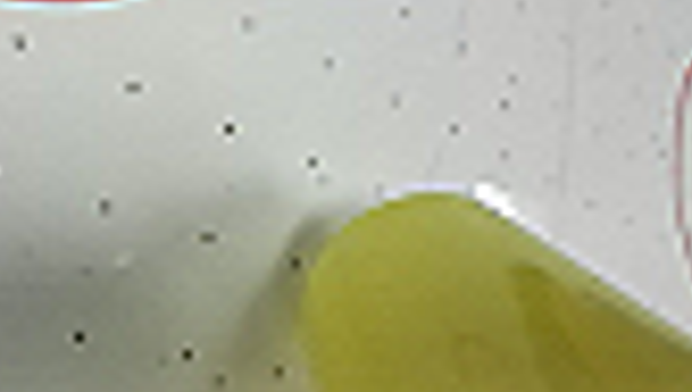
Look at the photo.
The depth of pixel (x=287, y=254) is 7.1 inches.
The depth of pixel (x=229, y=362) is 6.5 inches.
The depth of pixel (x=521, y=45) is 10.0 inches.
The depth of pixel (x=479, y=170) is 9.3 inches.
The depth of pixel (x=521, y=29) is 10.1 inches.
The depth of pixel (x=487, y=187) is 9.4 inches.
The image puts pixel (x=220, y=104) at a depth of 6.7 inches.
